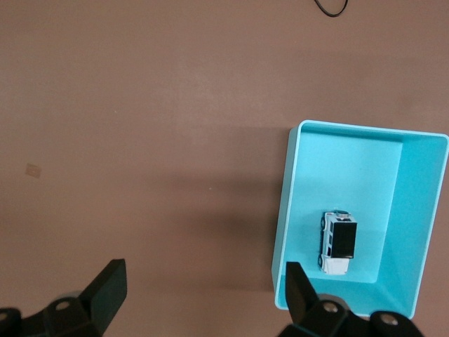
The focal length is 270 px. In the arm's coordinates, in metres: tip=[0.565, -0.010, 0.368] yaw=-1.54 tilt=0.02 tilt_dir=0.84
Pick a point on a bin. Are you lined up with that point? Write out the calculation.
Bin: at (284, 210)
Going straight down, the gripper lands at: (222, 181)
Offset right in the image ≈ 0.110 m
Offset up in the image ≈ -0.043 m
Image right, in the arm's axes = (cos(yaw), sin(yaw)) = (cos(-1.54), sin(-1.54)) = (0.031, -1.000)
Image up, in the arm's axes = (-sin(yaw), cos(yaw)) = (1.000, 0.031)
Move = offset right × image right + offset up × image up = 0.110 × (0.031, -1.000) + (-0.043) × (1.000, 0.031) = (-0.040, -0.111) m
Target = tip + move = (0.565, -0.010) + (-0.040, -0.111) = (0.525, -0.121) m
Distance to move = √((-0.040)² + (-0.111)²) = 0.118 m
Lined up (within 0.02 m)? 0.118 ≥ 0.02, so no
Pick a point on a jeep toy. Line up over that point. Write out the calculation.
Jeep toy: at (338, 242)
Going straight down, the gripper lands at: (222, 181)
Offset right in the image ≈ 0.215 m
Offset up in the image ≈ -0.110 m
Image right, in the arm's axes = (cos(yaw), sin(yaw)) = (cos(-1.54), sin(-1.54)) = (0.031, -1.000)
Image up, in the arm's axes = (-sin(yaw), cos(yaw)) = (1.000, 0.031)
Move = offset right × image right + offset up × image up = 0.215 × (0.031, -1.000) + (-0.110) × (1.000, 0.031) = (-0.103, -0.218) m
Target = tip + move = (0.565, -0.010) + (-0.103, -0.218) = (0.462, -0.228) m
Distance to move = √((-0.103)² + (-0.218)²) = 0.241 m
Lined up before moving (within 0.02 m)? 0.241 ≥ 0.02, so no
